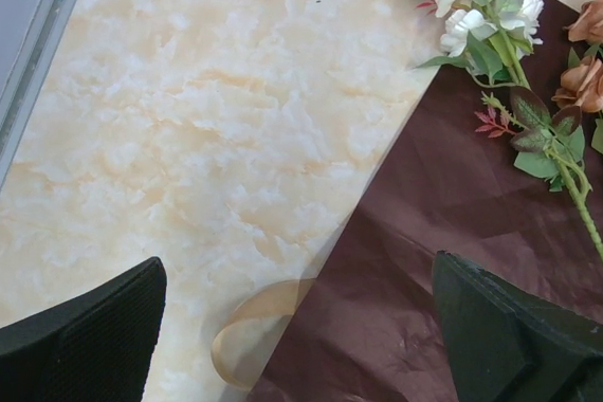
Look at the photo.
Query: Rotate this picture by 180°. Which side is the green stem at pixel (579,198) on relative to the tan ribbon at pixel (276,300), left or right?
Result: left
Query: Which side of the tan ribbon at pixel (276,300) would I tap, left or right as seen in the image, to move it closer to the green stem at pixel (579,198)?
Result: left
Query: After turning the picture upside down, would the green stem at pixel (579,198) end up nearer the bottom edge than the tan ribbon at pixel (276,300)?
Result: yes
